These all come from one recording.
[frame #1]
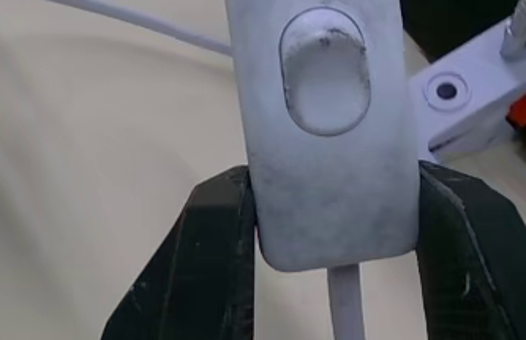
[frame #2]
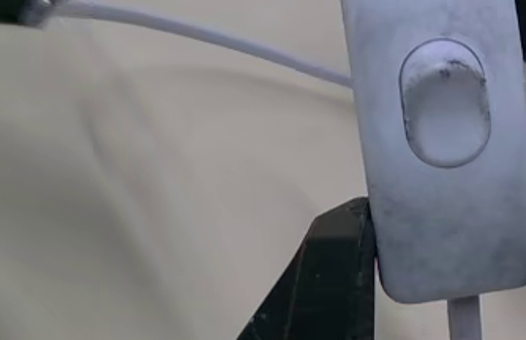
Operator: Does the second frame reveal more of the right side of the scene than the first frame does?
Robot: no
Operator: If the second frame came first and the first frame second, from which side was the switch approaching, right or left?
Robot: right
